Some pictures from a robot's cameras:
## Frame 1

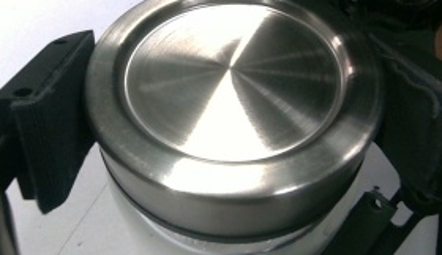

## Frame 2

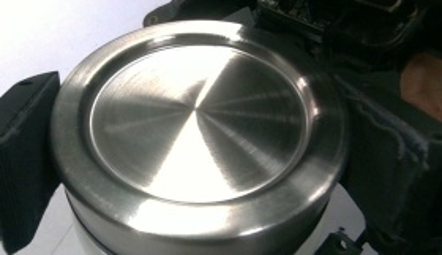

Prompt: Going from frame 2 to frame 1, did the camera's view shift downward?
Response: yes

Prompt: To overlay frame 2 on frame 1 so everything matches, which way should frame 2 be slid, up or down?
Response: up

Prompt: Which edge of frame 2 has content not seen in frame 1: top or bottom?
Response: top

